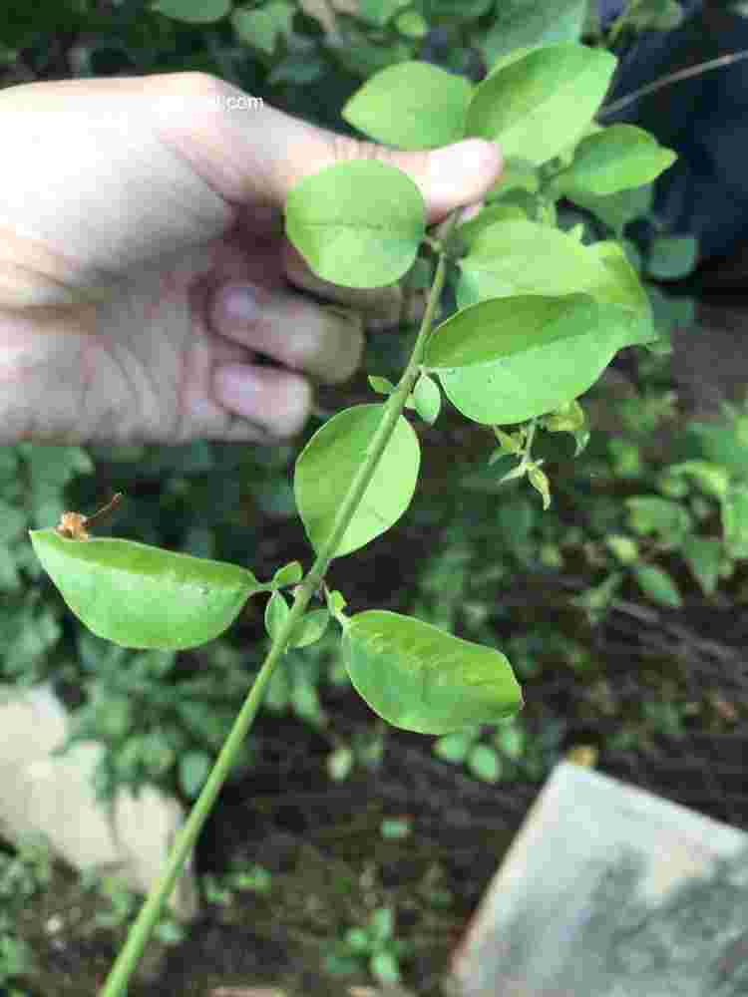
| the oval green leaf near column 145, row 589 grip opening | 0.019 meters. |
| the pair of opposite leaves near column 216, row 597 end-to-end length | 0.093 meters. |
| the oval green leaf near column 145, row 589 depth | 0.283 meters. |
